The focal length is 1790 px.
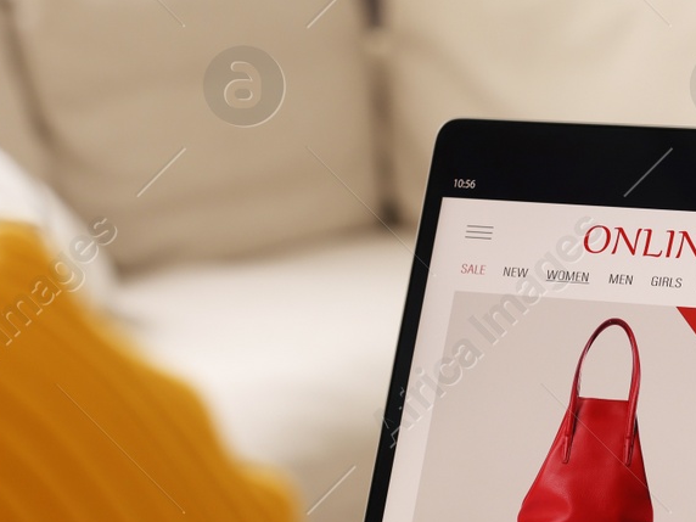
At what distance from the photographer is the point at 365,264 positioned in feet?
8.26

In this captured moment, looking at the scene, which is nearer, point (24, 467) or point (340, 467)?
point (24, 467)

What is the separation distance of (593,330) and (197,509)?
50cm

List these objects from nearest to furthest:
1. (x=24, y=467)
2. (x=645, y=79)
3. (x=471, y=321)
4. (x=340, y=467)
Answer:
(x=24, y=467), (x=471, y=321), (x=340, y=467), (x=645, y=79)

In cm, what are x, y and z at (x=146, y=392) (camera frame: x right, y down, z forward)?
(-5, 3, 47)

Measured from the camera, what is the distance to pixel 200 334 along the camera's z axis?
7.22 ft

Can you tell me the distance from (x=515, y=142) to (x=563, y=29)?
161 cm

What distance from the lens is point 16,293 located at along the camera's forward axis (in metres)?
0.45

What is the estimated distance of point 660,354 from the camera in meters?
0.93

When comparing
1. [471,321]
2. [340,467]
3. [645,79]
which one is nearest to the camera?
[471,321]

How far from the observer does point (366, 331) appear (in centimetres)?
218

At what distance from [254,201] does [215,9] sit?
0.94ft

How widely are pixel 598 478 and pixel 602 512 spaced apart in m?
0.02

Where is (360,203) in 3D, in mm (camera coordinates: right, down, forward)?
(20, -87, 2745)

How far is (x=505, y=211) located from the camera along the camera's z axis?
1002mm

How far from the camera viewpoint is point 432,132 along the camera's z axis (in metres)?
2.70

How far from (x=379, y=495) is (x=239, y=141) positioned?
1.69m

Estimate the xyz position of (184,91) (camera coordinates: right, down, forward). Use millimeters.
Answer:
(-232, -241, 2604)

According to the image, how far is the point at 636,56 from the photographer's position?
2.48 meters

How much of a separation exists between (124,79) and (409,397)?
65.5 inches

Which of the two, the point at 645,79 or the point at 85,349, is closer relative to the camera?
the point at 85,349

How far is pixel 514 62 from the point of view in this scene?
8.61ft

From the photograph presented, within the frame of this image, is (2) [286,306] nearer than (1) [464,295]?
No
